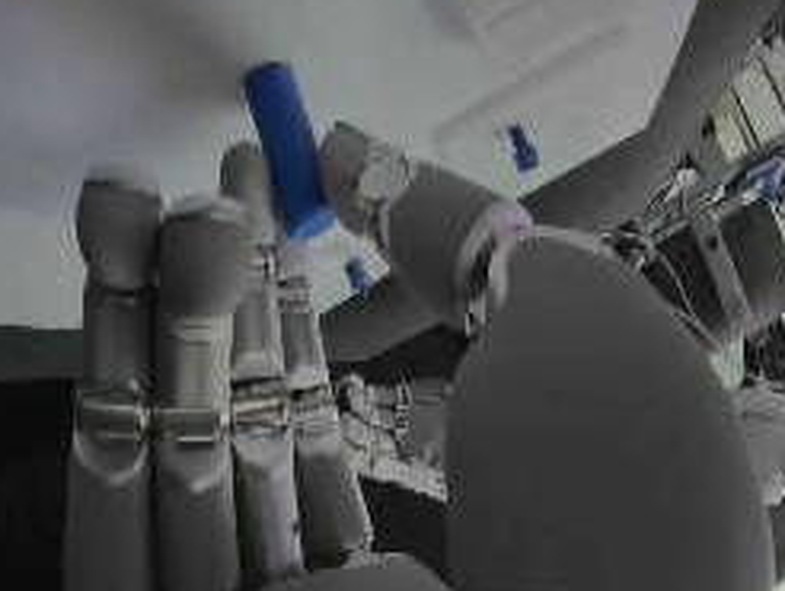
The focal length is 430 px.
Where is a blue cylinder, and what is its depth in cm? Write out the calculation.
Position in the image: (285, 135)
Opposite edges: (266, 64), (312, 234)
Apparent size = √((312 - 266)² + (234 - 64)²) = 176 px
Physical size ≈ 4.8 cm
Depth = focal length × physical size / apparent size = 430 × 4.8 / 176 = 11.7 cm
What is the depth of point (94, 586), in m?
0.066
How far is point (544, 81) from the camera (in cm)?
19.4
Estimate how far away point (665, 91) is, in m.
0.272
